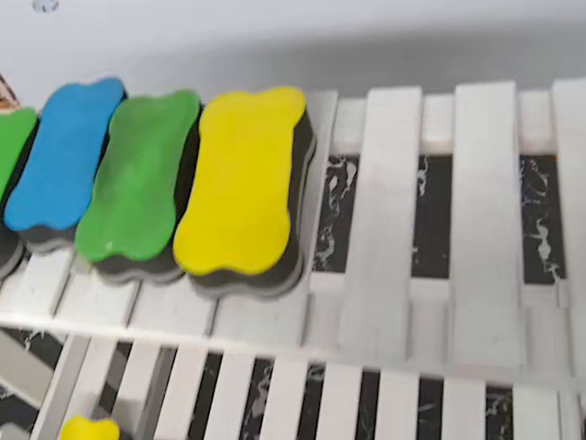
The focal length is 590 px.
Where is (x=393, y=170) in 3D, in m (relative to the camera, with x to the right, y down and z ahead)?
(0.033, -0.016, 0.209)

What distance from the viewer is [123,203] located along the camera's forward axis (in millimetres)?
198

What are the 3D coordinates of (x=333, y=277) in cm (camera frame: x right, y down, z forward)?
(1.2, 1.8, 19.4)

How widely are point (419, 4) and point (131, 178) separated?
34.9 centimetres

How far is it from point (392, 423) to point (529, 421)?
0.064 metres

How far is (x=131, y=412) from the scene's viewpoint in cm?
34.0

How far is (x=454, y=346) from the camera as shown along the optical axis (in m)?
0.173

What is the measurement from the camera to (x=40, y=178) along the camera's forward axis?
0.217 meters

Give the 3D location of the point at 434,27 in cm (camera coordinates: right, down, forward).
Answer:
(11.1, -14.7, 49.7)

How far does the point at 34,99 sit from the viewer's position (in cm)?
66.4

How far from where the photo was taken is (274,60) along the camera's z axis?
554 millimetres

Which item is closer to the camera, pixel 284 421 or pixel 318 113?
pixel 318 113

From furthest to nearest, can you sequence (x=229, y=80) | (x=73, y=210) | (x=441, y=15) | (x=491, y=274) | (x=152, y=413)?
1. (x=229, y=80)
2. (x=441, y=15)
3. (x=152, y=413)
4. (x=73, y=210)
5. (x=491, y=274)

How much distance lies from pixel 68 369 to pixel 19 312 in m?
0.154

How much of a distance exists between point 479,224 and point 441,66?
36.7 cm

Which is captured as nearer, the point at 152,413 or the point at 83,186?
the point at 83,186

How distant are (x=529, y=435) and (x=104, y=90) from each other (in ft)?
0.811

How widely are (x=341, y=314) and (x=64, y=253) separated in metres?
0.110

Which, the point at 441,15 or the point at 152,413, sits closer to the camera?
the point at 152,413

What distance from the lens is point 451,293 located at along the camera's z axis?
181 millimetres

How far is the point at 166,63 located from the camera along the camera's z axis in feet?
1.904

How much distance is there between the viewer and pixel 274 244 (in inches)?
6.99

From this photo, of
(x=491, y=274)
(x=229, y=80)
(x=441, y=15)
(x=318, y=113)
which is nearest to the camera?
(x=491, y=274)
